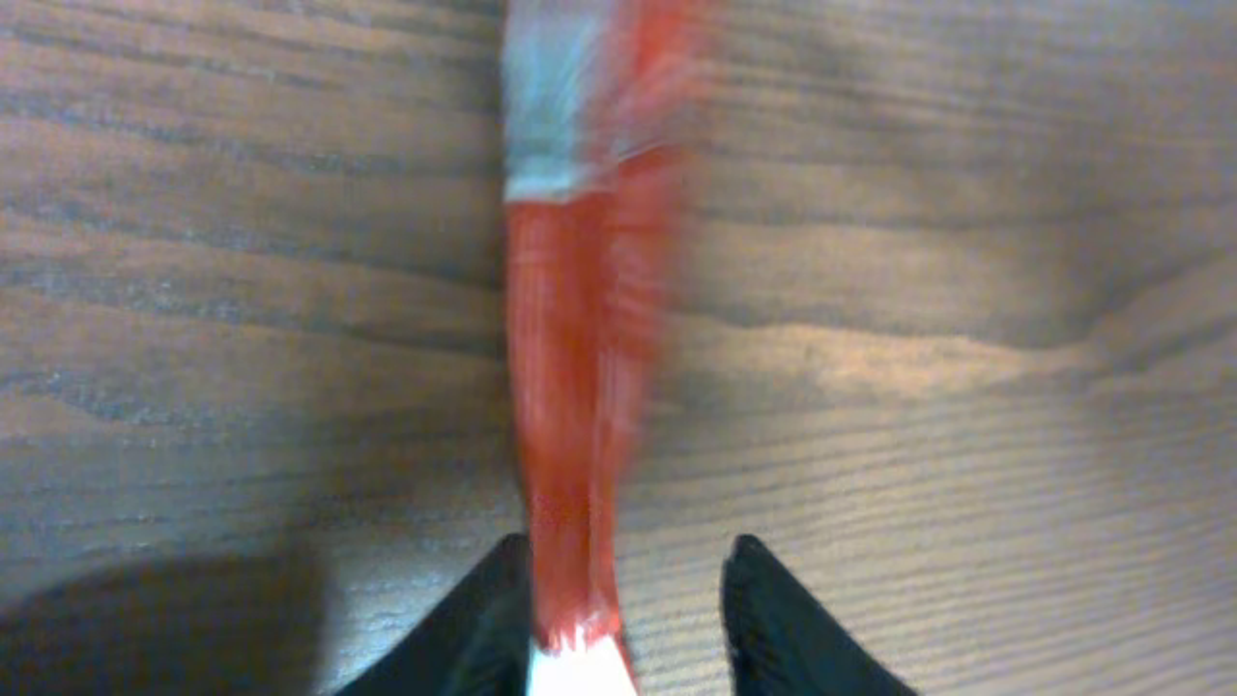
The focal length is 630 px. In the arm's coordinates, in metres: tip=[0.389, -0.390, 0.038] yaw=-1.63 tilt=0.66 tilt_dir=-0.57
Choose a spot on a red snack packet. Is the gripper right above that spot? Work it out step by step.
Red snack packet: pixel (600, 84)
Spot straight below the gripper: (554, 530)
Offset right in the picture ≈ 0.007 m
Offset up in the picture ≈ 0.097 m
Picture right, in the arm's axes = (cos(yaw), sin(yaw)) = (cos(-1.63), sin(-1.63)) = (-0.059, -0.998)
Picture up, in the arm's axes = (-sin(yaw), cos(yaw)) = (0.998, -0.059)
Move = offset right × picture right + offset up × picture up = 0.007 × (-0.059, -0.998) + 0.097 × (0.998, -0.059) = (0.096, -0.013) m
Target = tip + move = (0.389, -0.390) + (0.096, -0.013) = (0.485, -0.403) m
Length of the move = √(0.096² + (-0.013)²) = 0.097 m
Lined up (within 0.02 m)? 0.097 ≥ 0.02, so no
